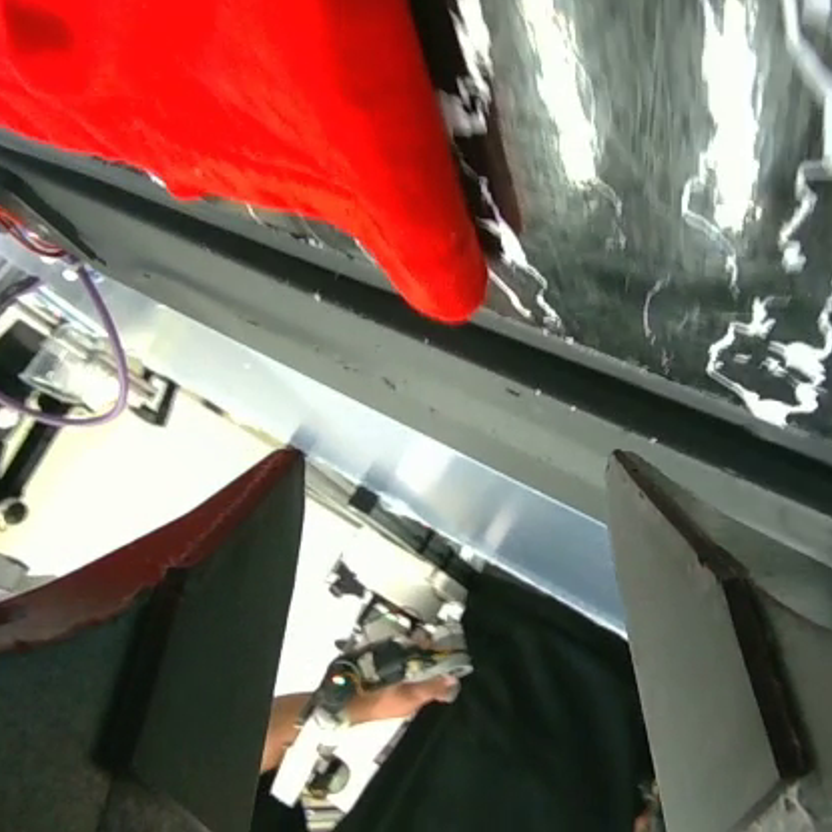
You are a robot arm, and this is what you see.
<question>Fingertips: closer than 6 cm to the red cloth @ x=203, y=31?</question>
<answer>Nope.</answer>
